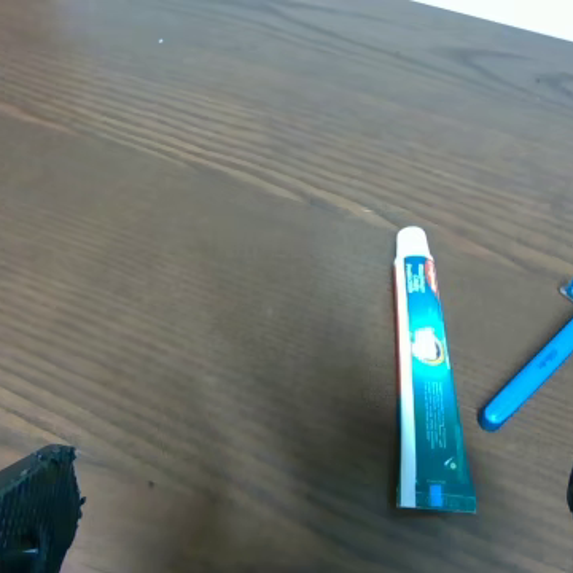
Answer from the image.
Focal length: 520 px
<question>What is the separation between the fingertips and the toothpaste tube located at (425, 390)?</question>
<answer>14.3 cm</answer>
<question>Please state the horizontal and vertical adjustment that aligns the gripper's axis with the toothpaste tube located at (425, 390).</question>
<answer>right by 5.0 cm and down by 6.9 cm</answer>
